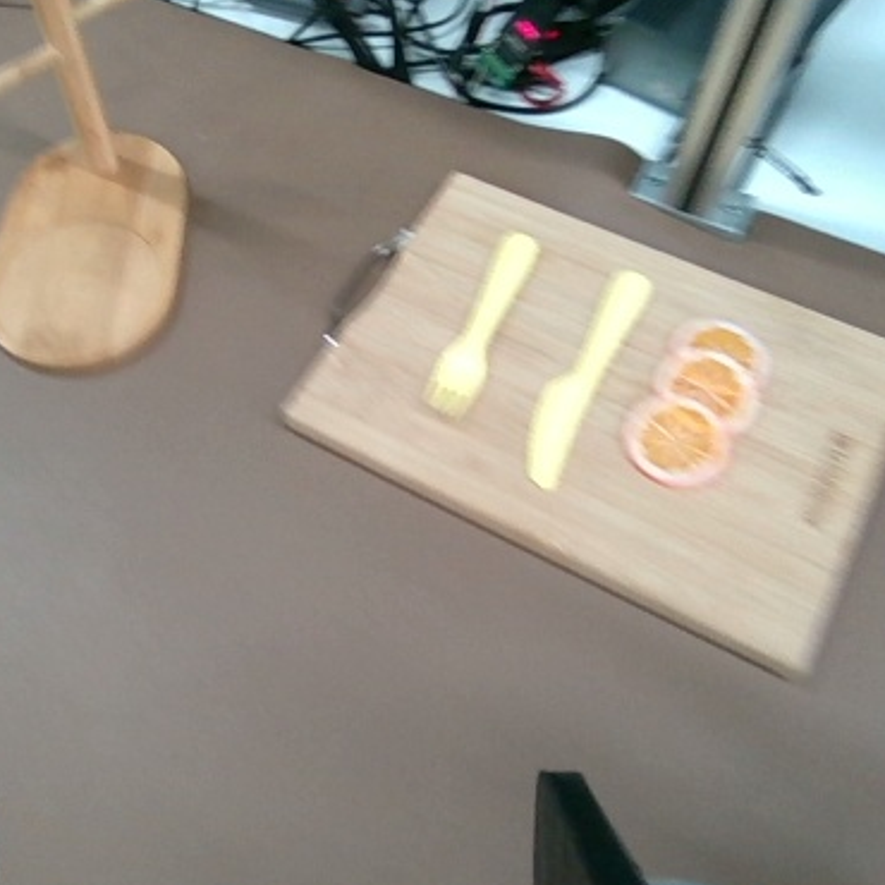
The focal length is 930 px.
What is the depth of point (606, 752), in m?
0.491
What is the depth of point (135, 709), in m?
0.514
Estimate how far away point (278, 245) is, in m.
0.671
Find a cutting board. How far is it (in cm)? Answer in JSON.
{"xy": [740, 558], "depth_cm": 52.3}
